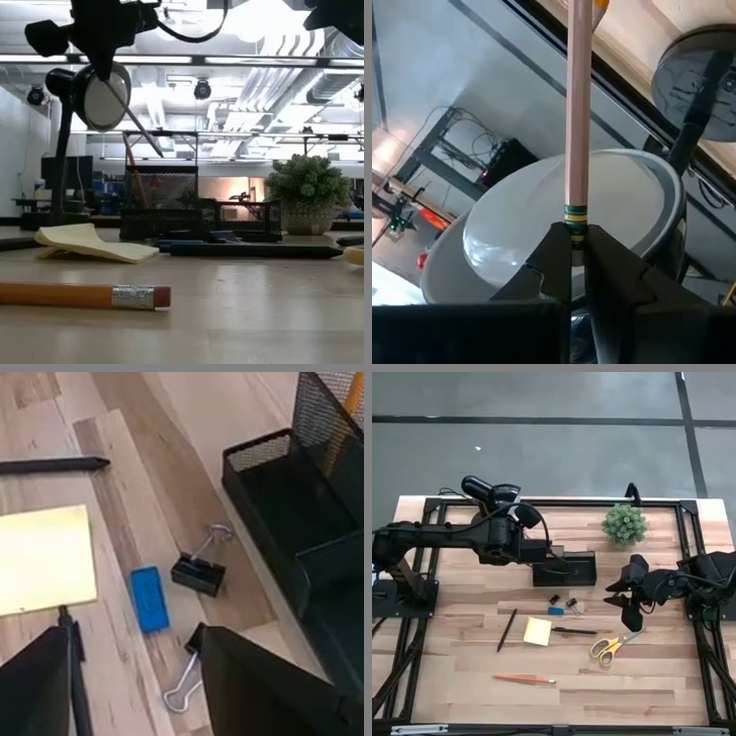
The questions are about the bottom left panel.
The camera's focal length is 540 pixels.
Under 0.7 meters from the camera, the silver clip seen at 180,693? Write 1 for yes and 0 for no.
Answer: 1
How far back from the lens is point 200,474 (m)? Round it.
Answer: 0.43 meters
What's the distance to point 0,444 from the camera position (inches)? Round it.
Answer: 18 inches
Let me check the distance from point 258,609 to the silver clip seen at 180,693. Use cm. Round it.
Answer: 8 centimeters
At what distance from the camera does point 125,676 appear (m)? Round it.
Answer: 0.35 meters
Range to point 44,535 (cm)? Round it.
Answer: 39 centimeters
